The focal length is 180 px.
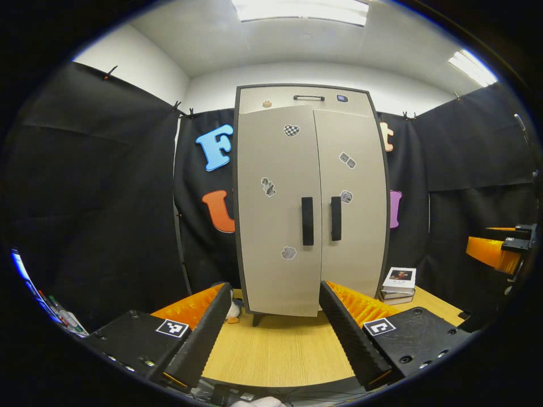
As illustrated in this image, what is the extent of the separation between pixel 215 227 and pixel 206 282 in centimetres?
46.6

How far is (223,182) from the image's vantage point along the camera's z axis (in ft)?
3.57

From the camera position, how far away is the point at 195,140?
1055mm

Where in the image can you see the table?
(281, 355)

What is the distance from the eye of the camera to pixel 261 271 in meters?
0.49

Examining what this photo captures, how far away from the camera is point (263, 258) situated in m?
0.49

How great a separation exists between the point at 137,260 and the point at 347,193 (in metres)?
0.95

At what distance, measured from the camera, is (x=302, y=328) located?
54.3 cm

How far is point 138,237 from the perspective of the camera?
0.70 meters

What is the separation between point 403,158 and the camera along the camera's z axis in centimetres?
94.8

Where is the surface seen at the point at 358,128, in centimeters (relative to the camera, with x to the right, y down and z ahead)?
(26.4, -26.6, 46.6)

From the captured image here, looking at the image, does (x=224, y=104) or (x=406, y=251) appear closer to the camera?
(x=406, y=251)

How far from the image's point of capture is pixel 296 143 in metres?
0.44

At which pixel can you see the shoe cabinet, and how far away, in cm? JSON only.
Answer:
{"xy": [310, 203], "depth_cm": 44.0}

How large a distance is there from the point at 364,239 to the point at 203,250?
96.6 cm

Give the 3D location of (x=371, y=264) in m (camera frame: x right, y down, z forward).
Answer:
(0.323, 0.224, 0.491)

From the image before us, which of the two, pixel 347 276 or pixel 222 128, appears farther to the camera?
pixel 222 128

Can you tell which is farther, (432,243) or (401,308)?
(432,243)

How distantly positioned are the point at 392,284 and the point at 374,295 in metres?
0.21
